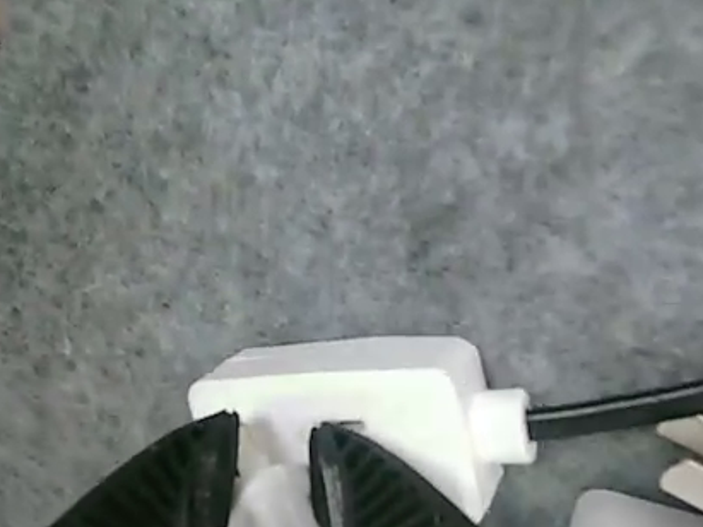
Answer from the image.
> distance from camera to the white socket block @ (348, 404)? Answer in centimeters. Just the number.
12.2
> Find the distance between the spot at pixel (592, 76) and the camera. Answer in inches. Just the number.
4.6
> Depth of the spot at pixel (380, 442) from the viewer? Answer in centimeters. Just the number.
12.2
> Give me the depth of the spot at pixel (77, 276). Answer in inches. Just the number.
5.9
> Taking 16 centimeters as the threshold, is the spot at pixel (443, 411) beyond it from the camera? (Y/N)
N.
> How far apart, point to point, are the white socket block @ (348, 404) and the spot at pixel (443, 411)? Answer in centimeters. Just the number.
1.5
